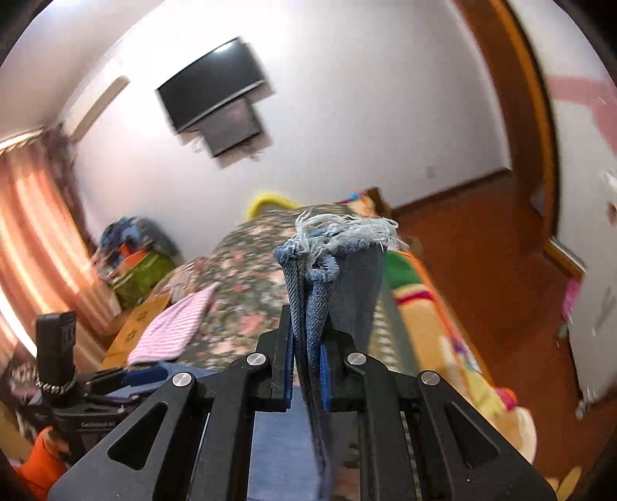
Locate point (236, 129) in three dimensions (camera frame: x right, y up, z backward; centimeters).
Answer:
(-42.6, 82.5, -135.5)

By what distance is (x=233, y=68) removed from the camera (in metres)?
1.142

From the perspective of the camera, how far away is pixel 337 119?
1.392m

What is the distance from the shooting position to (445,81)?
116.2 centimetres

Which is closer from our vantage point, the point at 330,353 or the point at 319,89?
the point at 330,353

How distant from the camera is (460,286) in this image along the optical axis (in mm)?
925

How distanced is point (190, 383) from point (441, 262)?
1306 mm

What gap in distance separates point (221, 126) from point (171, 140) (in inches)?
17.88

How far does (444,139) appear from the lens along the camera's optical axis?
1.409 meters

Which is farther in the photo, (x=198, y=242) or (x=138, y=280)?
(x=198, y=242)

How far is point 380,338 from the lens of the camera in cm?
34.8

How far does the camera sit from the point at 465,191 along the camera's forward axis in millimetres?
1551

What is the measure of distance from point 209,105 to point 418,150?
1.506m

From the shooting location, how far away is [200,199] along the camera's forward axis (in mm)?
1666

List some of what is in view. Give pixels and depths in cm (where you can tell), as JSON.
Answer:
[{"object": "black television", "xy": [212, 89], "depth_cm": 120.8}, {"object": "frayed hem", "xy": [339, 231]}]

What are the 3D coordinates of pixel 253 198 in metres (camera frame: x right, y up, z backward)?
(-0.349, 0.416, -1.674)

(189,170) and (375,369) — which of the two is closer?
(375,369)

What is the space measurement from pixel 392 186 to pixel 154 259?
195.1cm
